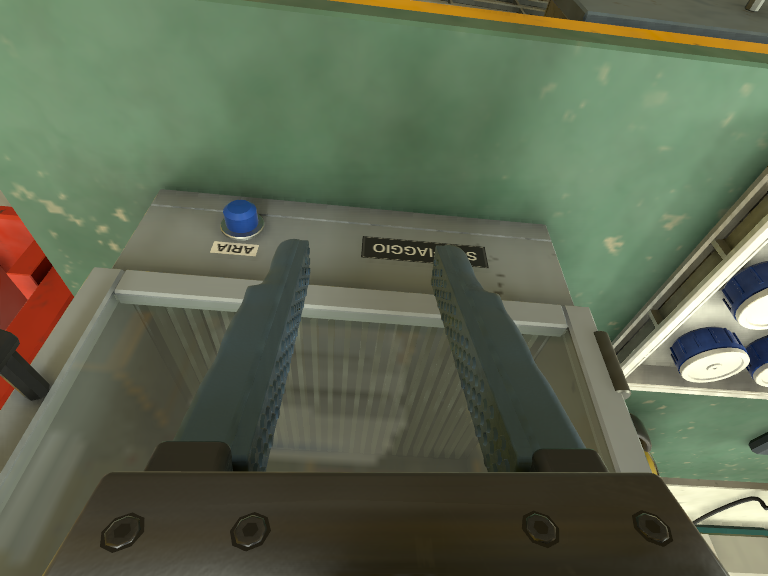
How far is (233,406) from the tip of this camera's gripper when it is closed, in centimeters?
9.4

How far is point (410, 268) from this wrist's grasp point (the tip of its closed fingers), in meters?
0.127

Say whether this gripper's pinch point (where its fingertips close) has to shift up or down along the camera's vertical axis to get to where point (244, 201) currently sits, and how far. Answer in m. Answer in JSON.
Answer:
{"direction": "up", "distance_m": 0.049}

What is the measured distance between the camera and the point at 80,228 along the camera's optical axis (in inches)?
13.94

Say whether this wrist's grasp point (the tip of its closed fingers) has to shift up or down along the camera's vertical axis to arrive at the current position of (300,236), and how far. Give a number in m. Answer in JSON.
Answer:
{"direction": "up", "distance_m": 0.026}

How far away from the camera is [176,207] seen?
0.311 m

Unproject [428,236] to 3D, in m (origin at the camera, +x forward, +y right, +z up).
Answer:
(0.317, 0.033, 0.038)

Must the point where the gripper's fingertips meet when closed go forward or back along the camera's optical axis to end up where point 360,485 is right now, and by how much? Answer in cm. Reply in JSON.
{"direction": "back", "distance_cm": 10.8}

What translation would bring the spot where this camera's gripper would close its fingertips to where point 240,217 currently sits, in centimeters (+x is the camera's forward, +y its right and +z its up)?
(11.7, -9.1, 3.7)

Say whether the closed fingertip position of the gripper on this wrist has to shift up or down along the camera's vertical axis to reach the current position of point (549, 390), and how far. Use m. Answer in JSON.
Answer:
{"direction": "down", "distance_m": 0.033}

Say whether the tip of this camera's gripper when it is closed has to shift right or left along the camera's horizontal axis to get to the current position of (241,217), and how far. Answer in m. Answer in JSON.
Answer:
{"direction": "left", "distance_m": 0.090}

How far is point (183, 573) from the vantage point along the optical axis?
4.8 cm

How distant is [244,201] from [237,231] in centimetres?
2.1

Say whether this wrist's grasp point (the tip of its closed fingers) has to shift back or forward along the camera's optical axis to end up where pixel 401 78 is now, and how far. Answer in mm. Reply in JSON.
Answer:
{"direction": "forward", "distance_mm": 91}

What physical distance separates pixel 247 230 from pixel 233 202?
0.83 inches

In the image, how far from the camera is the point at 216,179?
0.315m

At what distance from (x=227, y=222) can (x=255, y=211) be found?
0.020 metres

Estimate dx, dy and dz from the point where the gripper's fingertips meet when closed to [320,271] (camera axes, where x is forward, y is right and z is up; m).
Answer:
(0.115, -0.037, 0.001)

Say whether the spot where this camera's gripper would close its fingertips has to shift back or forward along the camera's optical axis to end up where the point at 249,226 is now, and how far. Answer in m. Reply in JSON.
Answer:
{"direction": "forward", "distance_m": 0.125}

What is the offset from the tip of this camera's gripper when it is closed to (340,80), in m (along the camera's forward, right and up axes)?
(0.092, -0.022, 0.116)
